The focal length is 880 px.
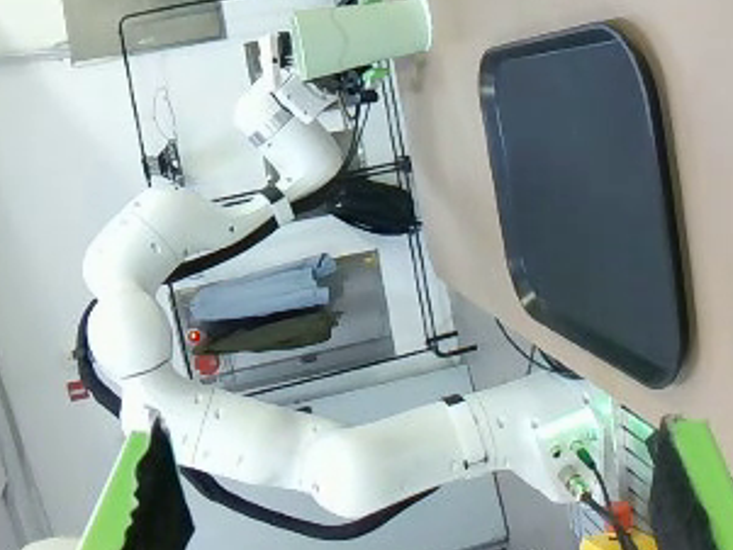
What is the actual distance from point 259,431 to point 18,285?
364.8cm

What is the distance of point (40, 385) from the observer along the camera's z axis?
4435 mm

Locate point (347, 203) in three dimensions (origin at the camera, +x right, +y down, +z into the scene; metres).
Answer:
(-0.097, -0.350, 4.326)

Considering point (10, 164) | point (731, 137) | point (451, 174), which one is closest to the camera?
point (731, 137)

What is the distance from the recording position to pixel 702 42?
0.474 m

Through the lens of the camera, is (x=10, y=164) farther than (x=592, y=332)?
Yes

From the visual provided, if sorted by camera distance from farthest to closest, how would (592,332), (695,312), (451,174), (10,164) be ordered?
(10,164) > (451,174) > (592,332) > (695,312)

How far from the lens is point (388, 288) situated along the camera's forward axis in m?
4.619

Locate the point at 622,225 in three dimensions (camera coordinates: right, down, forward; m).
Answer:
(0.186, -0.035, 0.625)

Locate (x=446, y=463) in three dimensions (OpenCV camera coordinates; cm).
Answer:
(10.0, 24.1, 110.5)

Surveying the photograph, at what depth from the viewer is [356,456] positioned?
104.6cm

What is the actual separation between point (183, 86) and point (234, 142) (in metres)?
0.382

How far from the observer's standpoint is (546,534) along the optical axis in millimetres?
4089

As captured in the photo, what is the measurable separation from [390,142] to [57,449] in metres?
2.416

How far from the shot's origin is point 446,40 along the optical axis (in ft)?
3.174

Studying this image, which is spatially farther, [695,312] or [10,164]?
[10,164]

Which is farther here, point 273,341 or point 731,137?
point 273,341

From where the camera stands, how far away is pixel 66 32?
4.184 m

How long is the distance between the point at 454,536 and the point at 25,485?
2.349m

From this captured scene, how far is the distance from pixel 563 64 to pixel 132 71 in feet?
12.831

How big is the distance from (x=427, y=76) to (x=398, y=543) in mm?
4014

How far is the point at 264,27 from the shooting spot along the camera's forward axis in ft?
14.108

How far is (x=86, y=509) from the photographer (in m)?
4.602
